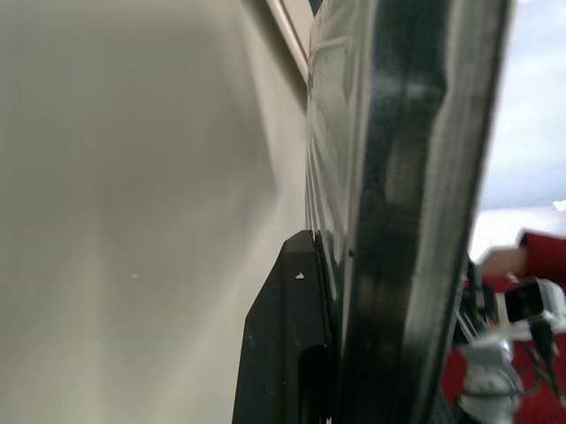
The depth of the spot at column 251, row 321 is 6.4 cm.
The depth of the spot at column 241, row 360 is 5.9 cm.
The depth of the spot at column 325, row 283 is 6.7 cm.
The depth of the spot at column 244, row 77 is 24.3 cm.
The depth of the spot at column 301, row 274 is 7.0 cm.
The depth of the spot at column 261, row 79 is 26.8 cm.
